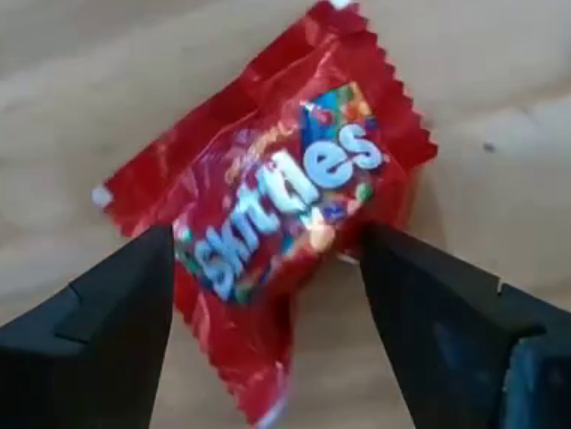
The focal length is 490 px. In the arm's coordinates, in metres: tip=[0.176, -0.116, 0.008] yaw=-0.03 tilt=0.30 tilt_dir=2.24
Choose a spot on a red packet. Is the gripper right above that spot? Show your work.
Red packet: pixel (191, 249)
Where the gripper would land: (277, 243)
Gap right in the picture ≈ -0.021 m
Gap up in the picture ≈ -0.004 m
Picture right, in the arm's axes = (cos(yaw), sin(yaw)) = (cos(-0.03), sin(-0.03)) = (1.000, -0.030)
Picture up, in the arm's axes = (-sin(yaw), cos(yaw)) = (0.030, 1.000)
Move = gap right · picture right + gap up · picture up = -0.021 · (1.000, -0.030) + (-0.004) · (0.030, 1.000) = (-0.021, -0.003) m
Target = tip + move = (0.176, -0.116) + (-0.021, -0.003) = (0.155, -0.119) m
Distance to move = √((-0.021)² + (-0.003)²) = 0.021 m
Lined up (within 0.02 m)? 0.021 ≥ 0.02, so no
